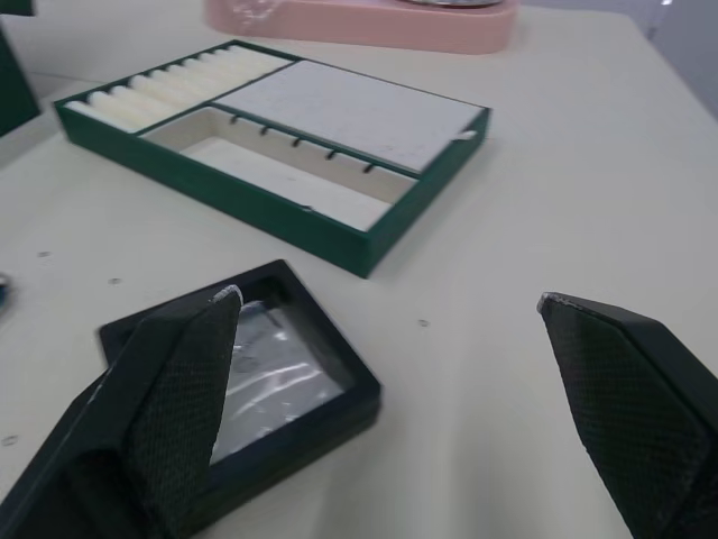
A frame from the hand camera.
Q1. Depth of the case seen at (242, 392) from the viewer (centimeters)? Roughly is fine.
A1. 14 cm.

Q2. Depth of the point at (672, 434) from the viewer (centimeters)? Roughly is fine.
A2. 6 cm.

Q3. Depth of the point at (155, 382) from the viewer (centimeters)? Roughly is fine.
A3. 6 cm.

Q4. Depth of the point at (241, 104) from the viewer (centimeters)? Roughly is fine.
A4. 26 cm.

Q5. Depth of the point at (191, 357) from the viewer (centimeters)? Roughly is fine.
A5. 7 cm.

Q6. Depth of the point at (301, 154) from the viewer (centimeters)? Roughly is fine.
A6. 24 cm.

